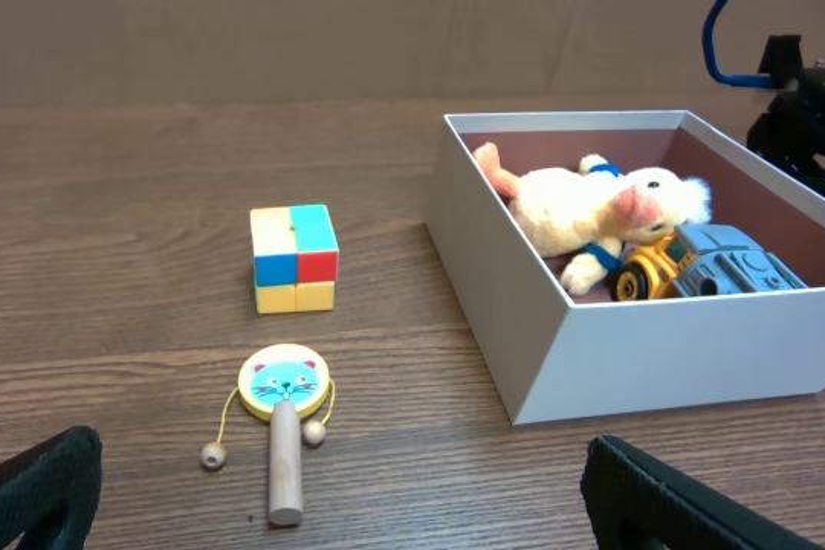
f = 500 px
If this picture were rotated 180 degrees, would the yellow cat-face rattle @ (284, 388) end up to the left or right of the toy truck @ (708, 260)?
a. right b. left
a
Assuming x increases rightward, does the toy truck @ (708, 260) have a larger x-coordinate than the image's centre pixel?
a. no b. yes
b
Sharing only one half of the picture, right or left, which half would mostly leave out the yellow cat-face rattle @ (284, 388)?
a. left b. right
b
